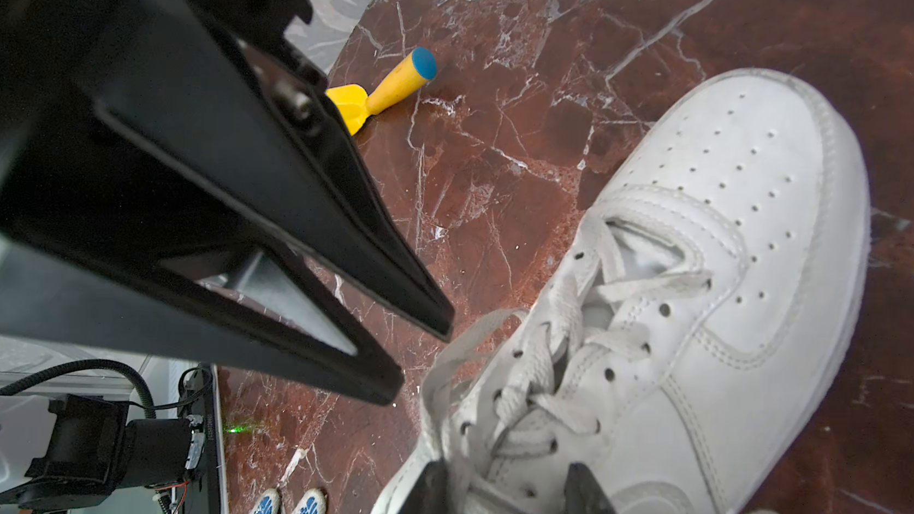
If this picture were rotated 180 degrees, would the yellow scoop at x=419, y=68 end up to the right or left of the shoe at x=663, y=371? right
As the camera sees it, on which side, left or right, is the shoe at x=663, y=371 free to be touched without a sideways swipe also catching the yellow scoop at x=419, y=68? right
